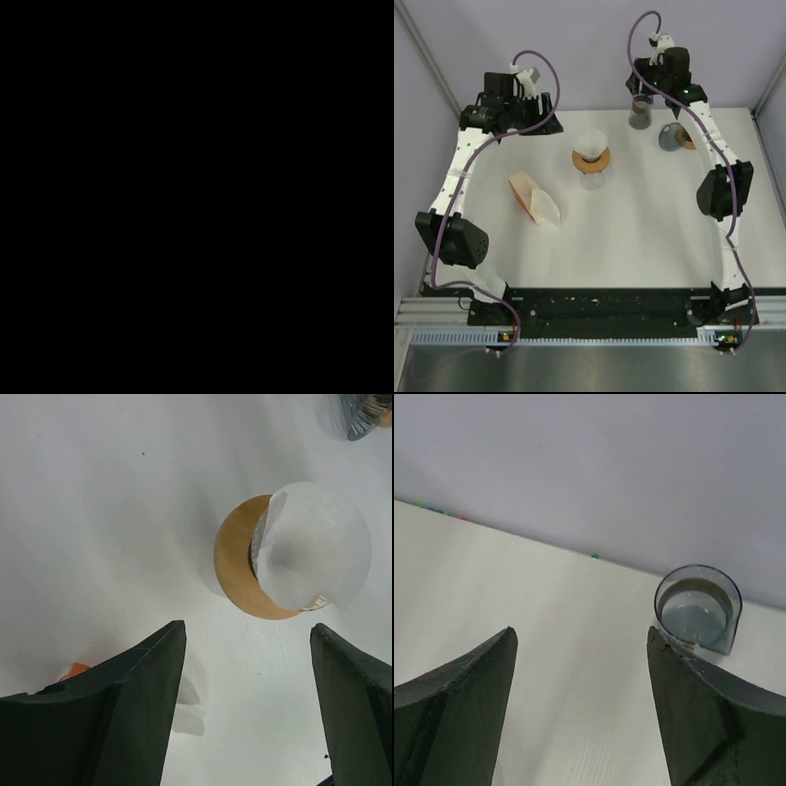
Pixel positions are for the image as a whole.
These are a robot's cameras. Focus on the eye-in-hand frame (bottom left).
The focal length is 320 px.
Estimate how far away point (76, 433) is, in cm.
36.9
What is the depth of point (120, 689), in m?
0.077
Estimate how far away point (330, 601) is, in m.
0.254
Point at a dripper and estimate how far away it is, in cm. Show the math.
Position in the image: (233, 561)
Edges: (215, 565), (369, 535)
Size in pixels = √((369 - 215)² + (565 - 535)²) = 157 px
Real size ≈ 13.3 cm
Depth = focal length × real size / size in pixels = 320 × 13.3 / 157 = 27.1 cm
